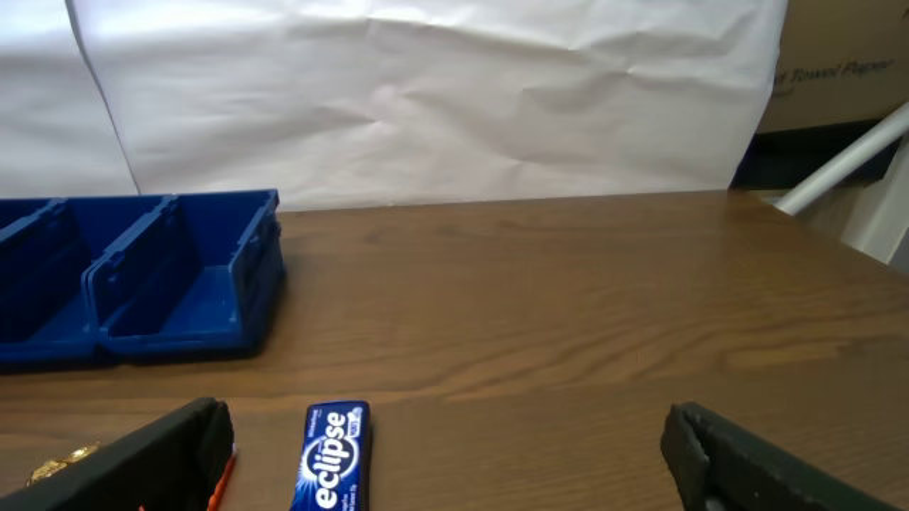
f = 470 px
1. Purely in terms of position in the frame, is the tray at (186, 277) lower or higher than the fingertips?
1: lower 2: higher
2
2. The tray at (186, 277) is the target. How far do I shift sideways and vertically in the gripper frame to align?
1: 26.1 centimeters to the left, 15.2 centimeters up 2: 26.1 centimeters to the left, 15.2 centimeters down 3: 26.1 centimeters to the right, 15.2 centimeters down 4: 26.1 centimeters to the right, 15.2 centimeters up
2
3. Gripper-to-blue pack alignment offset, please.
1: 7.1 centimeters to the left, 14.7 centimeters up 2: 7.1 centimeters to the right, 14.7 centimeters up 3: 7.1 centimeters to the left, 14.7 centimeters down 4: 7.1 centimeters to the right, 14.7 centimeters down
3
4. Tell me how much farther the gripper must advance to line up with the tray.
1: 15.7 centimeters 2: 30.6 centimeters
2
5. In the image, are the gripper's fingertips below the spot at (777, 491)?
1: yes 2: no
2
